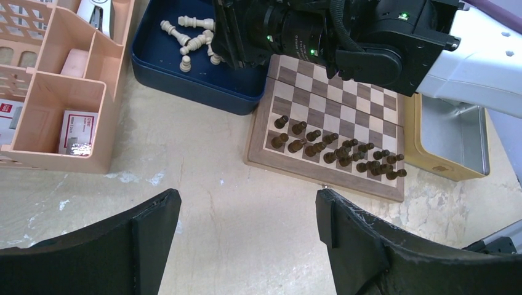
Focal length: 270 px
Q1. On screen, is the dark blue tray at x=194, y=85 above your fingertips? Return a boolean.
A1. True

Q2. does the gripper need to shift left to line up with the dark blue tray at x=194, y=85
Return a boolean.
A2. True

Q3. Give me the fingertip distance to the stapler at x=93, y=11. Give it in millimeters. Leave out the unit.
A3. 344

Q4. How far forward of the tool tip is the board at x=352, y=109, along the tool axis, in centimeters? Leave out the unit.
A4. 29.0

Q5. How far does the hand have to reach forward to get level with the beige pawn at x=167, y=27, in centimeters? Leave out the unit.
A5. 32.7

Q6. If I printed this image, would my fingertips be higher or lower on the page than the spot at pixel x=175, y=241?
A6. Higher

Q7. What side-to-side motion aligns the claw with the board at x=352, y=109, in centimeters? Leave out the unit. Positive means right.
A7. 16.4

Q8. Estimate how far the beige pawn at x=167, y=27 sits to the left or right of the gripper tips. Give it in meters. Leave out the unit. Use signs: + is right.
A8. -0.140

